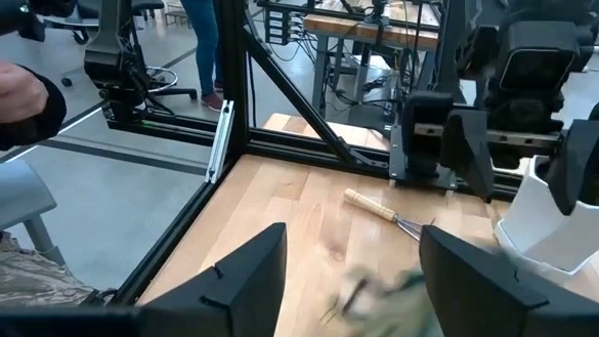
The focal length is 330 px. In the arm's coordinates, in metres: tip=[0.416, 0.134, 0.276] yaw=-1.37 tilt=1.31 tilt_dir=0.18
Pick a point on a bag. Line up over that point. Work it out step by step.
Bag: at (394, 311)
Where the gripper would land: below the picture
Offset right in the picture: about 0.097 m
Offset up in the picture: about 0.164 m
Picture right, in the arm's axes = (cos(yaw), sin(yaw)) = (cos(-1.37), sin(-1.37)) = (0.199, -0.980)
Picture up, in the arm's axes = (-sin(yaw), cos(yaw)) = (0.980, 0.199)
Move = offset right * picture right + offset up * picture up = 0.097 * (0.199, -0.980) + 0.164 * (0.980, 0.199) = (0.180, -0.062) m
New position = tip + move = (0.416, 0.134) + (0.180, -0.062) = (0.596, 0.072) m
Length of the move = sqrt(0.180^2 + (-0.062)^2) = 0.190 m
Lined up already (within 0.02 m)? 0.190 >= 0.02, so no
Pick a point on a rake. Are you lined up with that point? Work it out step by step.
Rake: at (381, 211)
Where the gripper would land: below the picture
Offset right in the picture: about 0.101 m
Offset up in the picture: about 0.340 m
Picture right, in the arm's axes = (cos(yaw), sin(yaw)) = (cos(-1.37), sin(-1.37)) = (0.199, -0.980)
Picture up, in the arm's axes = (-sin(yaw), cos(yaw)) = (0.980, 0.199)
Move = offset right * picture right + offset up * picture up = 0.101 * (0.199, -0.980) + 0.340 * (0.980, 0.199) = (0.353, -0.031) m
New position = tip + move = (0.416, 0.134) + (0.353, -0.031) = (0.769, 0.103) m
Length of the move = sqrt(0.353^2 + (-0.031)^2) = 0.354 m
Lined up (within 0.02 m)? 0.354 >= 0.02, so no
